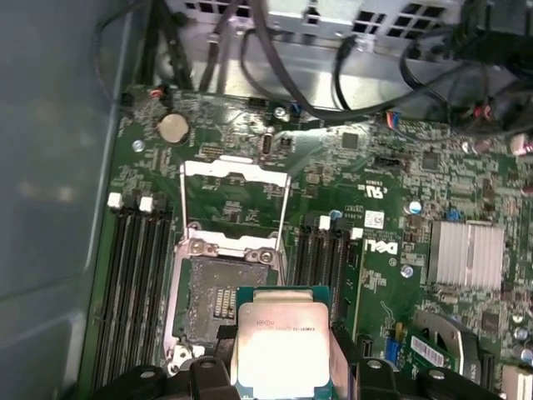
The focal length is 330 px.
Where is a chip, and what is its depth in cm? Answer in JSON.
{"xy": [351, 139], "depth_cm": 23.3}
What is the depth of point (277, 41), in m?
0.253
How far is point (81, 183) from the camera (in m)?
0.198
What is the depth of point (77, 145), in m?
0.190
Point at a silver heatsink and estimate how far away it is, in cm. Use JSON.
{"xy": [467, 250], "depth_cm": 21.7}
